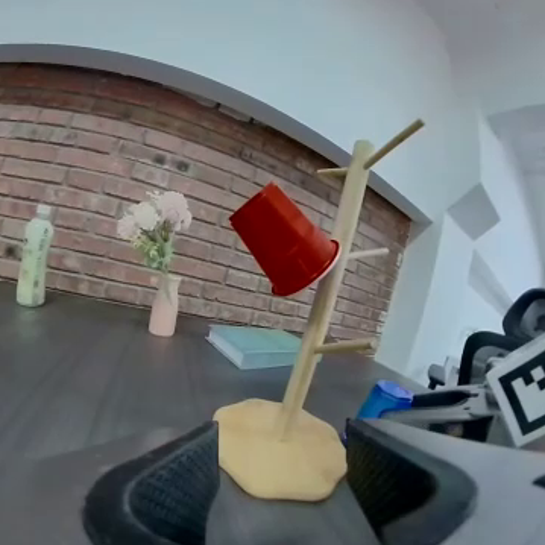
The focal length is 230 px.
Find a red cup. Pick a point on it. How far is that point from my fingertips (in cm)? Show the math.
Where the fingertips would meet: at (295, 410), depth: about 11.0 cm
Red cup: at (293, 252), depth: about 16.8 cm
Ahead = object depth - fingertip depth = 16.8 - 11.0 = 5.8 cm
Right of the fingertips: about 0.2 cm
Down from the fingertips: about -9.3 cm
Distance = sqrt(ahead^2 + right^2 + down^2) = sqrt(5.8^2 + 0.2^2 + (-9.3)^2) = 11.0 cm
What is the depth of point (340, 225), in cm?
20.8
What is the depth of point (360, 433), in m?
0.081
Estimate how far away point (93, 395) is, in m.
0.213
